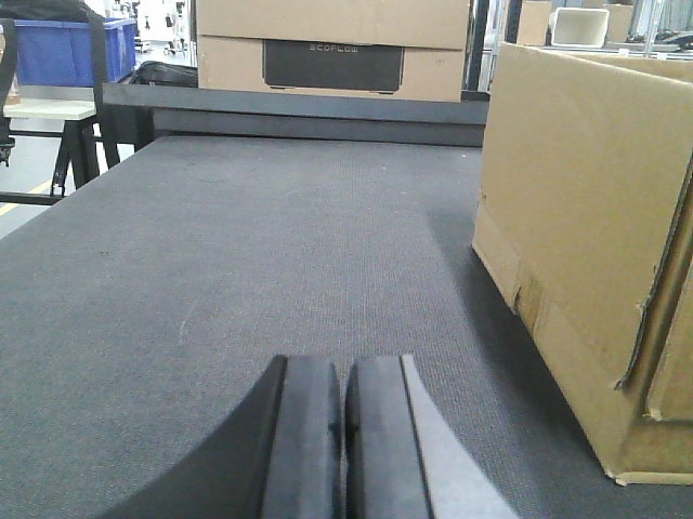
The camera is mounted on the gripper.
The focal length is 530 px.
Question: What's the distance to the blue bin located at (80, 53) from the camera position, in inches? No need to be exact.
Answer: 52

Question: Is it the case that the carton located at (589, 227) lies farther from the camera than the black label located at (335, 49)?
Answer: nope

Question: Nearer to camera: point (204, 26), or point (240, 448)?
Answer: point (240, 448)

Question: Depth to point (108, 290), please. Answer in inches. No need to be exact.
Answer: 17

